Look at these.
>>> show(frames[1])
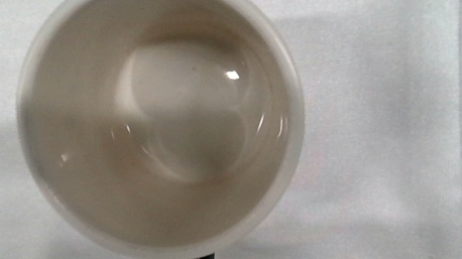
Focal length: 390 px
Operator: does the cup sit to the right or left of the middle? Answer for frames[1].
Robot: left
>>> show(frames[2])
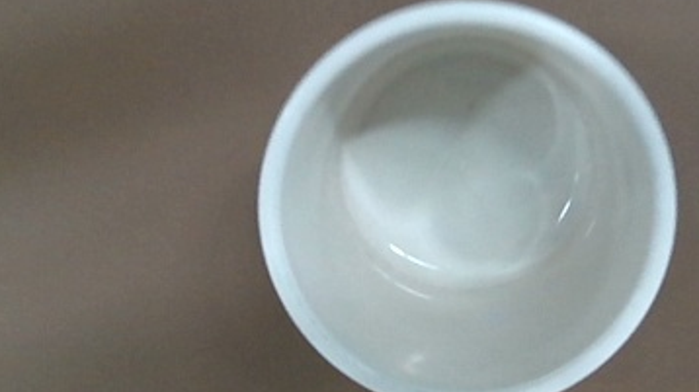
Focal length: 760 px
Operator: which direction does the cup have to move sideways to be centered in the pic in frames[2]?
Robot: left
